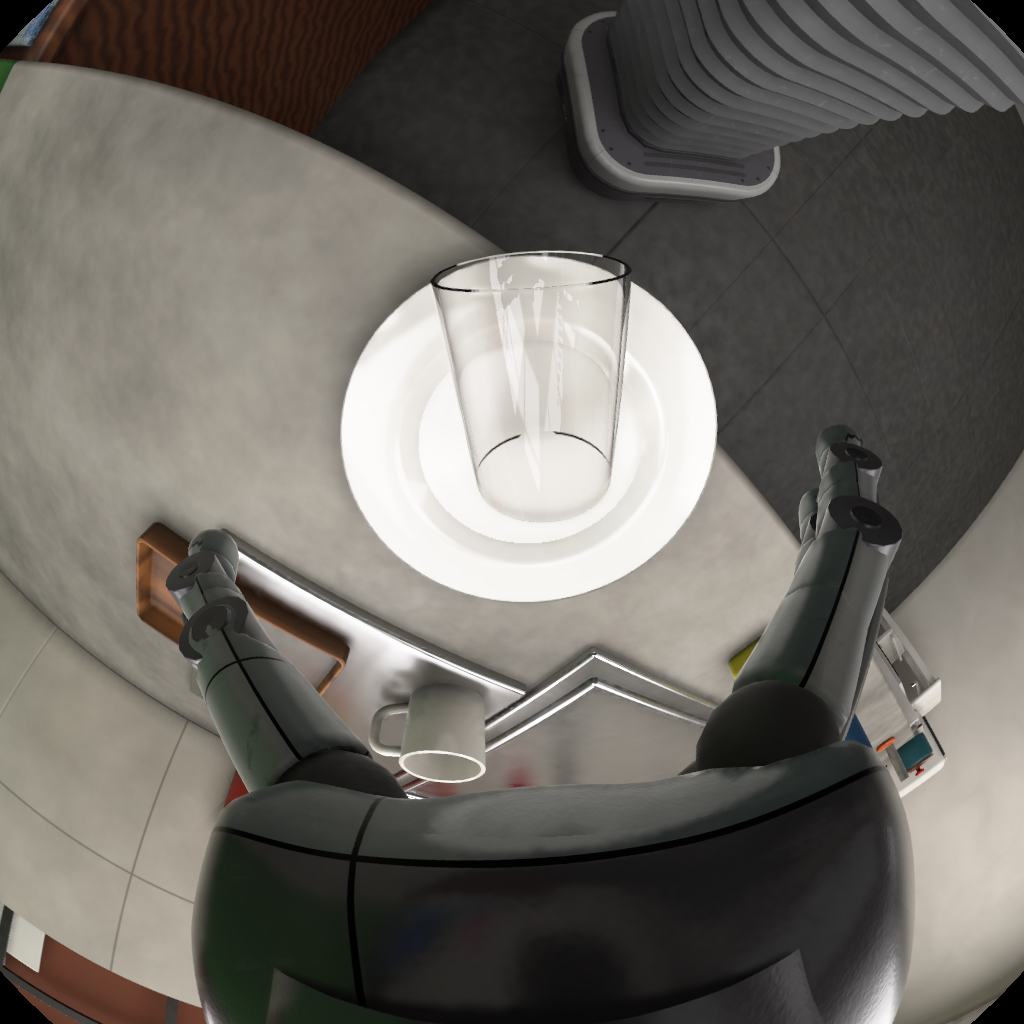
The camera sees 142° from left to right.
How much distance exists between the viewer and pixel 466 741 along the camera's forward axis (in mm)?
322

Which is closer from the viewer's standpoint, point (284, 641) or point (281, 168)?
point (281, 168)

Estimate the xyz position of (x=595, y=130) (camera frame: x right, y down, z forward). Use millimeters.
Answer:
(166, -759, 565)

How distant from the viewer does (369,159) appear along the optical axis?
29.65 inches

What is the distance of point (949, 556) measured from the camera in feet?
5.231

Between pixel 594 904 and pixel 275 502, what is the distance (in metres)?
0.309

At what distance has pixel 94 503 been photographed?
26.1 centimetres

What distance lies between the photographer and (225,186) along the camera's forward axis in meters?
0.150

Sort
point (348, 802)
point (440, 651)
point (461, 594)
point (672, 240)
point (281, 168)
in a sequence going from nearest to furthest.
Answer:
point (348, 802)
point (281, 168)
point (461, 594)
point (440, 651)
point (672, 240)

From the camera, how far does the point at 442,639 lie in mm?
349

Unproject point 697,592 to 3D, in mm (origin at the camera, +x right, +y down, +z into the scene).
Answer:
(160, 69, 329)

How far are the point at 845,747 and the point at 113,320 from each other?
0.397 metres

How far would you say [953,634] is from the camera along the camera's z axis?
137.9cm

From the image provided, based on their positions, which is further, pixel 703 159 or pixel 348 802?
pixel 703 159

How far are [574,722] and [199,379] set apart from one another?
1.556ft

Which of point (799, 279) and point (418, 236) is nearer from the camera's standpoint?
point (418, 236)

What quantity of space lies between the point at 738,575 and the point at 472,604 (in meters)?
0.229

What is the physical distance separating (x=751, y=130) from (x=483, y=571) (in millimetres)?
795

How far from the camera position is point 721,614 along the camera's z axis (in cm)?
34.7

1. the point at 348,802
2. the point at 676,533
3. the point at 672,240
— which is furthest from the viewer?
the point at 672,240

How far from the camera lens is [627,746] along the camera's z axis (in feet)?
1.524

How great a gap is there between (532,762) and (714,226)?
51.09 inches

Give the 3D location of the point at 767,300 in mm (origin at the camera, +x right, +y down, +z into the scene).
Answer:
(766, -634, 966)
